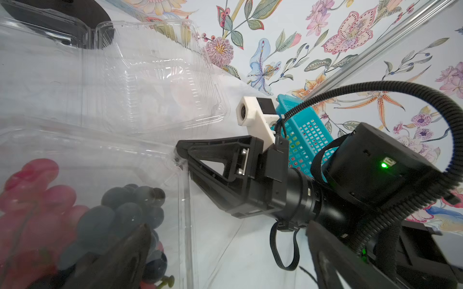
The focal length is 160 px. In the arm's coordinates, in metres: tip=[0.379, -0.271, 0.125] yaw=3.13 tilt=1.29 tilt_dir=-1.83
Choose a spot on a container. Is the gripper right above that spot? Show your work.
Container: at (100, 160)
Where the gripper would land: (155, 258)
Error right in the picture ≈ -0.081 m
Error up in the picture ≈ 0.074 m
Picture right, in the arm's axes = (cos(yaw), sin(yaw)) = (cos(3.13), sin(3.13)) = (-1.000, 0.012)
Picture up, in the arm's axes = (-sin(yaw), cos(yaw)) = (-0.012, -1.000)
Move = error right × picture right + error up × picture up = -0.081 × (-1.000, 0.012) + 0.074 × (-0.012, -1.000) = (0.080, -0.075) m
New position = tip + move = (0.379, -0.271) + (0.080, -0.075) = (0.459, -0.346) m
Length of the move = √(0.080² + (-0.075)²) = 0.110 m
Lined up (within 0.02 m)? 0.110 ≥ 0.02, so no
